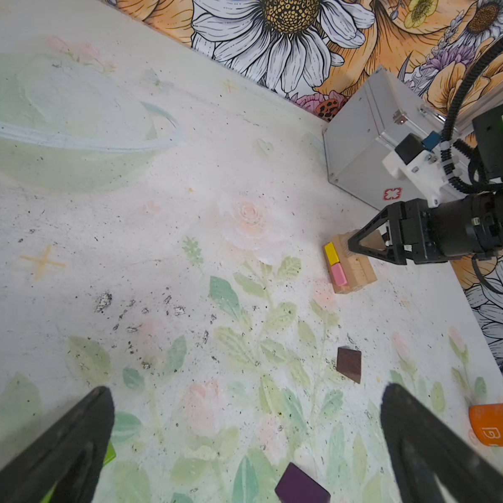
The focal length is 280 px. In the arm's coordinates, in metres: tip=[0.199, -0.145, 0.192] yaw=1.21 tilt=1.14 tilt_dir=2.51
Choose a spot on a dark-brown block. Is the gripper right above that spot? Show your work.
Dark-brown block: pixel (350, 359)
Where the gripper would land: (130, 431)
Offset right in the picture ≈ 0.248 m
Offset up in the picture ≈ 0.076 m
Picture right, in the arm's axes = (cos(yaw), sin(yaw)) = (cos(1.21), sin(1.21)) = (0.353, 0.936)
Picture up, in the arm's axes = (-sin(yaw), cos(yaw)) = (-0.936, 0.353)
Move = offset right * picture right + offset up * picture up = 0.248 * (0.353, 0.936) + 0.076 * (-0.936, 0.353) = (0.016, 0.259) m
Goal = tip + move = (0.199, -0.145) + (0.016, 0.259) = (0.215, 0.114) m
Length of the move = sqrt(0.016^2 + 0.259^2) = 0.259 m
Lined up (within 0.02 m)? 0.259 >= 0.02, so no
